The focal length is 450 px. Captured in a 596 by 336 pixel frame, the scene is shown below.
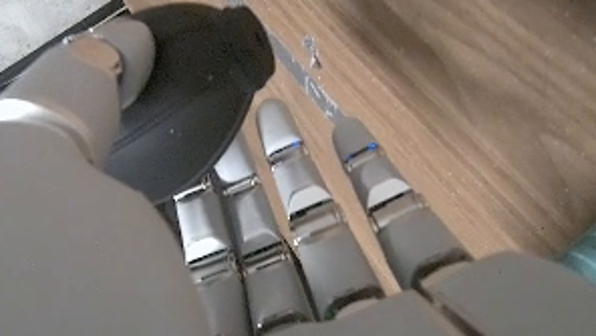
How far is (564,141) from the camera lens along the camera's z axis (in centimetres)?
19.8

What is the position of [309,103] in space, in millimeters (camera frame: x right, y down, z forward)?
(5, -44, 357)

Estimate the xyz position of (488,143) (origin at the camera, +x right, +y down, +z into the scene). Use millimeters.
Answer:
(85, -9, 230)

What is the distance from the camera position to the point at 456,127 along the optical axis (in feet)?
0.795

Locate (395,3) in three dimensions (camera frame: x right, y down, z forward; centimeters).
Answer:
(4.4, -7.3, 23.8)

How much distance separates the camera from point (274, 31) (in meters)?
0.351

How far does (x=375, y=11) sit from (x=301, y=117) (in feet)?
0.447

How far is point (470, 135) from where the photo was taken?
236 mm

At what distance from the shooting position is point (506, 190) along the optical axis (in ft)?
0.762

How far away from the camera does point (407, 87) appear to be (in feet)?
0.847

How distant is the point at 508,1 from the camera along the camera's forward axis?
7.54 inches

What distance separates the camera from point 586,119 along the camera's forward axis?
187mm

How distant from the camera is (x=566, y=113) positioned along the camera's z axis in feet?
0.632
